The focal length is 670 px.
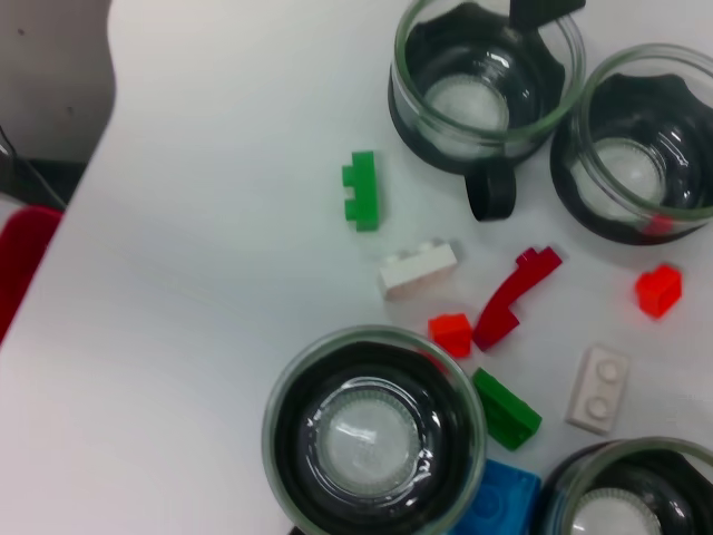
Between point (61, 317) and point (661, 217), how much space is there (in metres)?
0.239

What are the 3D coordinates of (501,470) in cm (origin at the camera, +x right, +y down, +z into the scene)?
(5.3, 7.6, 26.0)

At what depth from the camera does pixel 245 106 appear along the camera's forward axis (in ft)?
1.023

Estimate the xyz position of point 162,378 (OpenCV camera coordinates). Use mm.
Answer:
(-81, 43, 272)

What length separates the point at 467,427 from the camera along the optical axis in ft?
0.771

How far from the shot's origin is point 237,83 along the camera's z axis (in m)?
0.315

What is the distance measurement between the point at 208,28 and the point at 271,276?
128 mm

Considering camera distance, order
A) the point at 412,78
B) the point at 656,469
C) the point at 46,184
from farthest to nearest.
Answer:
the point at 46,184 → the point at 412,78 → the point at 656,469

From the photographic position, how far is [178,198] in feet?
0.972

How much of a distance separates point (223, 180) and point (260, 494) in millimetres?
134

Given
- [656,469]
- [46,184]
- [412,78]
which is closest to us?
[656,469]

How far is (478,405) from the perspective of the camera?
230 millimetres

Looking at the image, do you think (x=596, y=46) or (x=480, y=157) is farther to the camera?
(x=596, y=46)

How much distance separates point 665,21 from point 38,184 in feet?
3.159

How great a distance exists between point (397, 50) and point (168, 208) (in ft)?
0.387

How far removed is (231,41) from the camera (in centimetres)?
32.2

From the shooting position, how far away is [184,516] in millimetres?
257

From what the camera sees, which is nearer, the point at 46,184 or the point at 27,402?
the point at 27,402

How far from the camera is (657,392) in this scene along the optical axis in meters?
0.280

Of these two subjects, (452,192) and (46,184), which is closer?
(452,192)

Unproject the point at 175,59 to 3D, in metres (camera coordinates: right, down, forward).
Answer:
(-0.088, -0.099, 0.318)

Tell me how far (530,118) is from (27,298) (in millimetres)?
223

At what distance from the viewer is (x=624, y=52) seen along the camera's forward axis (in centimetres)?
28.1
